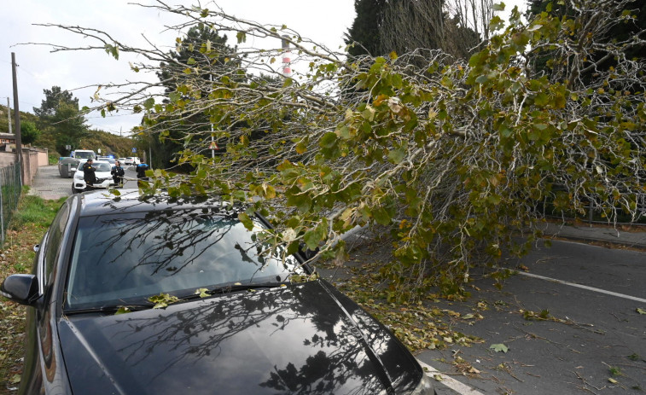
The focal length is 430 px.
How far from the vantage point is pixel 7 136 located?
38844mm

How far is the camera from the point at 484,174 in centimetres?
406

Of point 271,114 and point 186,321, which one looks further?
point 271,114

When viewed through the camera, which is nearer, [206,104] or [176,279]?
[176,279]

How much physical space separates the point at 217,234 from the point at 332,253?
0.89m

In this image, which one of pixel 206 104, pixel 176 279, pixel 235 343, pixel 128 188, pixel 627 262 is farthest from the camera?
pixel 627 262

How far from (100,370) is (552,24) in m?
4.94

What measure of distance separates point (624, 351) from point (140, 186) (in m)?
5.04

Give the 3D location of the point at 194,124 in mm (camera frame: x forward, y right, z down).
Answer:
(6008, -1809, -1037)

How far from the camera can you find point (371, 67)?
351cm

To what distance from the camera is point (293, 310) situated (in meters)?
2.57

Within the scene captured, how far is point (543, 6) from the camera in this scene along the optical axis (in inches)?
521

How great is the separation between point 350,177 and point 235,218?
153 cm

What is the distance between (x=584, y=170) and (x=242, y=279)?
502 centimetres

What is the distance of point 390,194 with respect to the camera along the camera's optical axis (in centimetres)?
398

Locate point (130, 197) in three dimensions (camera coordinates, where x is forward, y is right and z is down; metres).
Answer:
(3.50, -1.58, 0.00)

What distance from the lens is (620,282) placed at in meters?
6.75

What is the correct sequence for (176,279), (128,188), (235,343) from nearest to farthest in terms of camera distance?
1. (235,343)
2. (176,279)
3. (128,188)

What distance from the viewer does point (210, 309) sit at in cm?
249

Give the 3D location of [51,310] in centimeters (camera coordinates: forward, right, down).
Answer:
(240, -153, 64)

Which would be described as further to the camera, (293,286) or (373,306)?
(373,306)

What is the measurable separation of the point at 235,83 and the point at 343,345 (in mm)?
4021

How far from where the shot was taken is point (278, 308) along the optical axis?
8.43 feet
